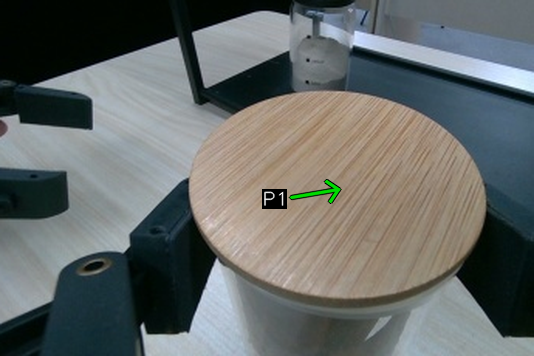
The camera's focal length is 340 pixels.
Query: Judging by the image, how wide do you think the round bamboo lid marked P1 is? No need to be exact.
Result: 6 centimetres
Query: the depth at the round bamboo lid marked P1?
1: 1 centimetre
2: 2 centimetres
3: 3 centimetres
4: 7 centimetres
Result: 4
